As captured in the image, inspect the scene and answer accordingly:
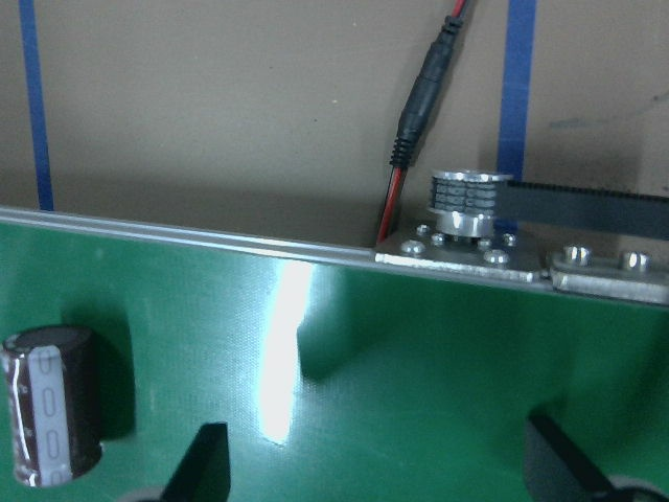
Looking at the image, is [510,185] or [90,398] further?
[90,398]

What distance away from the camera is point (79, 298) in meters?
0.186

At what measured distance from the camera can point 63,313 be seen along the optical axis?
0.190m

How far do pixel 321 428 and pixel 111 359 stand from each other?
0.087 m

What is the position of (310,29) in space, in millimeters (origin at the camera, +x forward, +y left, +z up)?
(207, 13, 94)

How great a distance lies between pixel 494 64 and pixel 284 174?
0.100 metres

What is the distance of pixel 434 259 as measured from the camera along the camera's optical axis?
0.143 metres

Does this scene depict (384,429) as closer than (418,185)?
Yes

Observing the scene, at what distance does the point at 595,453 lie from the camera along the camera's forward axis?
137 mm

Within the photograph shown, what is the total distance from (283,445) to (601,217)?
126mm

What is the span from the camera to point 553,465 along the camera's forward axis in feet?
0.410

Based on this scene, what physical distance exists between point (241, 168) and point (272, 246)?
0.264 ft

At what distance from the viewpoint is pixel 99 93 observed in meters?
0.246

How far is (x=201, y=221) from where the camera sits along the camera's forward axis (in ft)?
0.795

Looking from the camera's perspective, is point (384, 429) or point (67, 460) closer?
point (384, 429)

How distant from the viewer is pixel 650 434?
0.131 m

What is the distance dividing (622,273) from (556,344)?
0.084 feet

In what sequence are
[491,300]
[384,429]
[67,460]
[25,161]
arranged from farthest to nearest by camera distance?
[25,161], [67,460], [384,429], [491,300]

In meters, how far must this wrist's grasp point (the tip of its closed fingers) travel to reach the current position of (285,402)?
0.031

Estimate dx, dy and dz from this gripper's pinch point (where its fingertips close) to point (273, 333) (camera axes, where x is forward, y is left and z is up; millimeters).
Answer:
(2, 33, 32)

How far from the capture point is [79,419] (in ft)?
0.590

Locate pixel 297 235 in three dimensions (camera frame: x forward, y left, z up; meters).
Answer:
(0.228, 0.020, 0.006)

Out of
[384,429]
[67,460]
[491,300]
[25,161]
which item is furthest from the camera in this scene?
[25,161]

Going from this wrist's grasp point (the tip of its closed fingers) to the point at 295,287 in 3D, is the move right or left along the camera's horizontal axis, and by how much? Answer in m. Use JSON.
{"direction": "left", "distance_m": 0.025}

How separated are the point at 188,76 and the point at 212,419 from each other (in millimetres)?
155

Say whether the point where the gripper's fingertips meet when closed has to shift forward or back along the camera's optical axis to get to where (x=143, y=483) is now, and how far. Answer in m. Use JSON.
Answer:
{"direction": "forward", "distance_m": 0.036}

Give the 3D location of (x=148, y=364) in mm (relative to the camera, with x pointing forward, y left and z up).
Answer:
(182, 72, -44)
